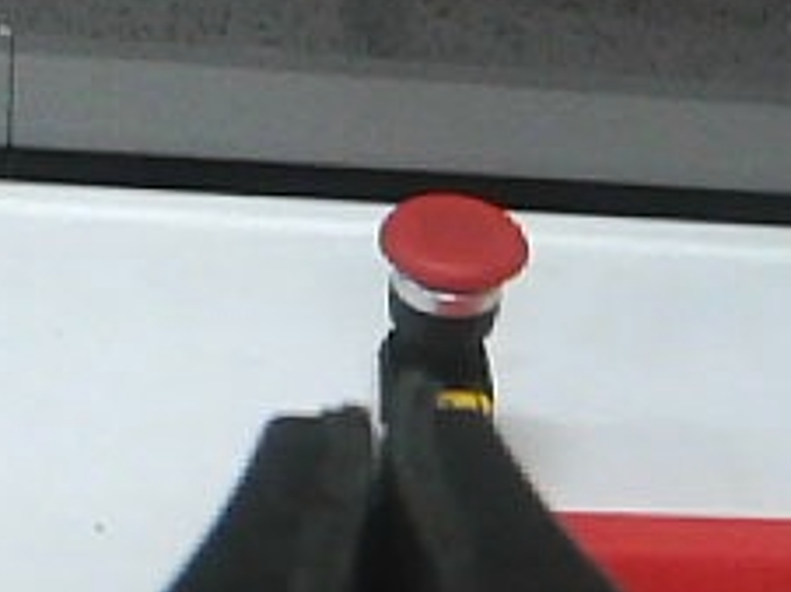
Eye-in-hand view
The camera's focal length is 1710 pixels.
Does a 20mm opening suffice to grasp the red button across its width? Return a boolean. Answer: False
